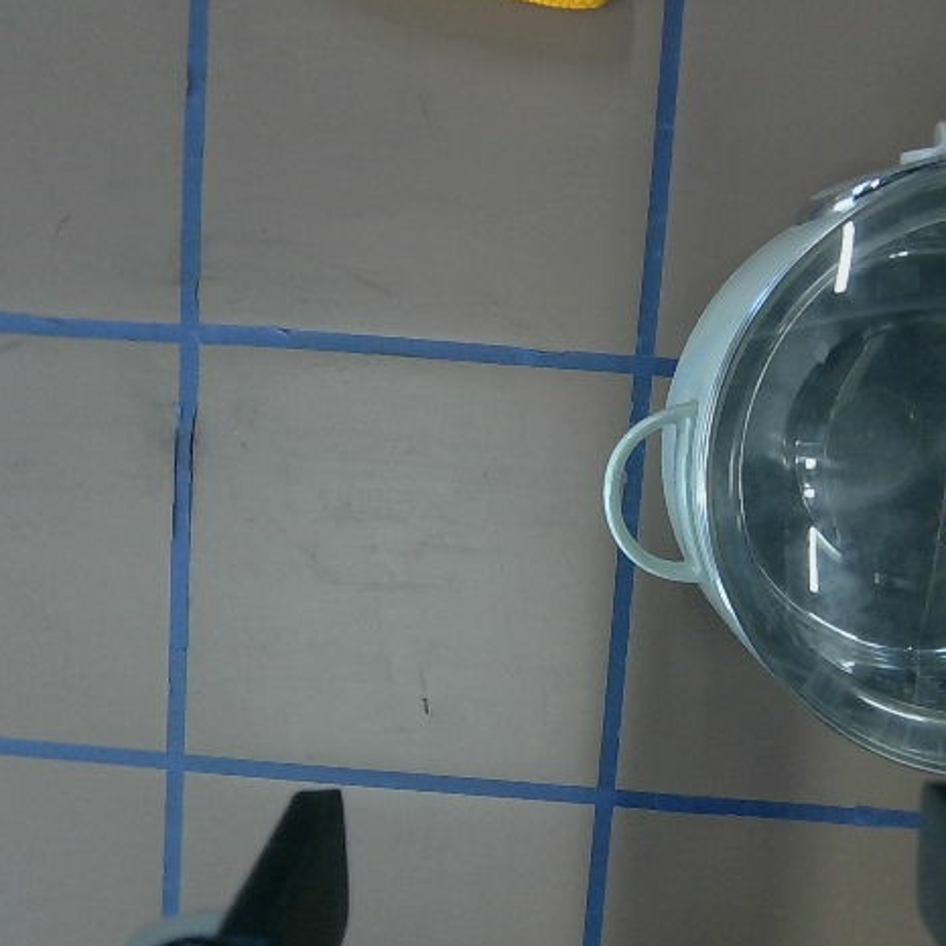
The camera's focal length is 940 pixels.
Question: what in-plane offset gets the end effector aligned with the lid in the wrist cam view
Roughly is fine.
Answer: That's 141 mm to the right and 17 mm up.

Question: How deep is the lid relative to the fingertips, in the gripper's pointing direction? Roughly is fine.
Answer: Estimated 296 mm.

